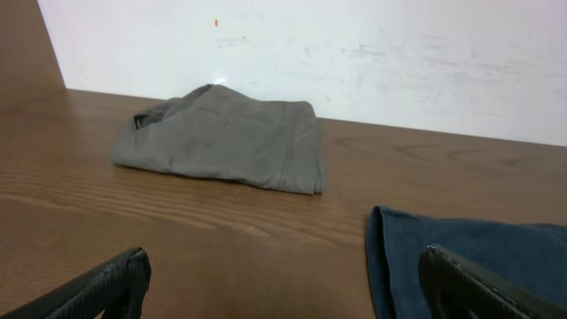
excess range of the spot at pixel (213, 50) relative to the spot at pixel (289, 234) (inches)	8.9
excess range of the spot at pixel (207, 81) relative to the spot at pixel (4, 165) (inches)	7.7
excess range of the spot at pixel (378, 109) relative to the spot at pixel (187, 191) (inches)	8.2
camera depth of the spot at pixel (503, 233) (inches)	12.8
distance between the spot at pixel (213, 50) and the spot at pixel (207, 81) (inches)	2.5
